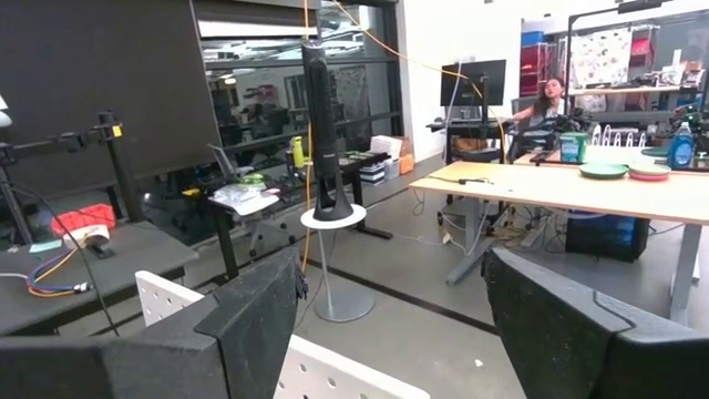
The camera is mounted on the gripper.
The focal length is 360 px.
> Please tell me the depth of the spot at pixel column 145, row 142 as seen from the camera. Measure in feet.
9.8
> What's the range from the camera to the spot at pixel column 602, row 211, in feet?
5.8
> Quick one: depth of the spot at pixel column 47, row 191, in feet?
8.4
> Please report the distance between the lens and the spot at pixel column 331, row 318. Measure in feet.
7.6
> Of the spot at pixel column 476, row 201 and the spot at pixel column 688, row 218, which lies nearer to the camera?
spot at pixel column 688, row 218
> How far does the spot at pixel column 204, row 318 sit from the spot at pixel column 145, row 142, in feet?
11.4
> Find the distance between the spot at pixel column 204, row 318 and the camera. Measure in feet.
0.2
